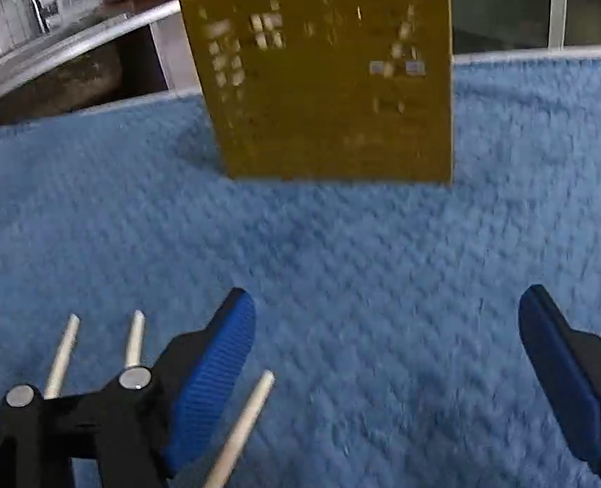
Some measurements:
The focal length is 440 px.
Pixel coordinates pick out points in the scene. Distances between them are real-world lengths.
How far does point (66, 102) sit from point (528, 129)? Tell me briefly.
Around 98.9cm, point to point.
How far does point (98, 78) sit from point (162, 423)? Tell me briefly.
Around 106.0cm, point to point.
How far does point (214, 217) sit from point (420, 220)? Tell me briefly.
Around 12.7cm, point to point.
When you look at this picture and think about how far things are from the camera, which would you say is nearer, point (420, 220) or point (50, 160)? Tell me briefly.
Point (420, 220) is closer to the camera.
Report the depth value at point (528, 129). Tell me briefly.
It's about 27.1cm away.
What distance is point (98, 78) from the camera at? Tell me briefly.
About 92.7cm.
